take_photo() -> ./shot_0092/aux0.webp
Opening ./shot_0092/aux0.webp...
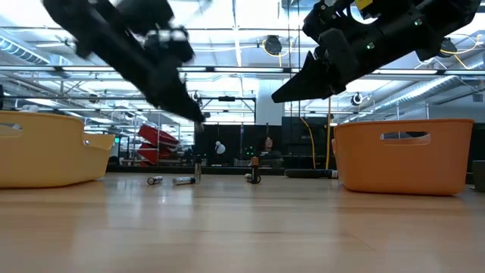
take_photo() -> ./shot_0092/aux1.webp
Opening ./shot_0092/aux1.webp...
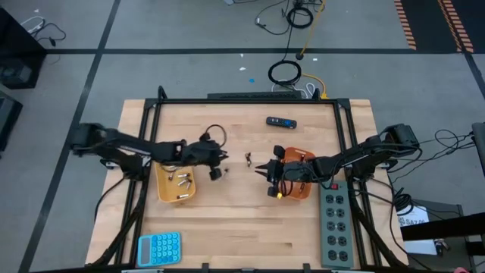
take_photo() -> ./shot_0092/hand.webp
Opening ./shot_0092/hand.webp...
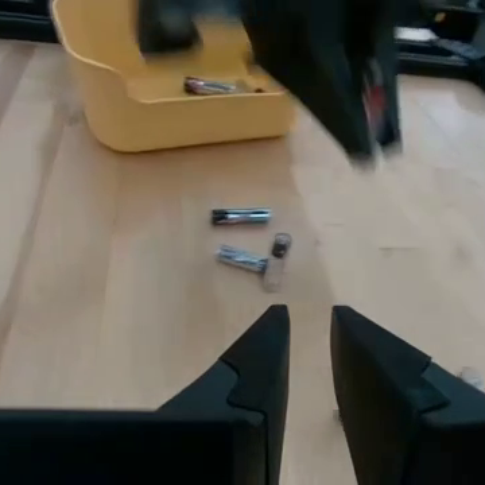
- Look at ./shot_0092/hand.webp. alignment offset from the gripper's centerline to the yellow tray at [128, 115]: Left: 11.3 cm, then up: 3.4 cm
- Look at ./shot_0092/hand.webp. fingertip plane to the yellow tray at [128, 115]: 22.9 cm
